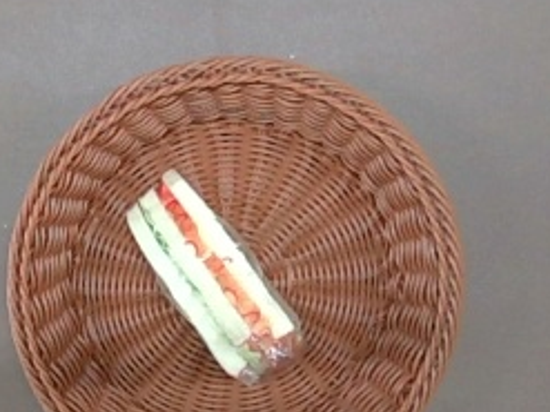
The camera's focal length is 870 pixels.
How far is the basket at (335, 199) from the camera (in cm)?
55.8
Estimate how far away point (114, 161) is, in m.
0.576
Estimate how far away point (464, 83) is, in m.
0.589
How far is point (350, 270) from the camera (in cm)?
59.7
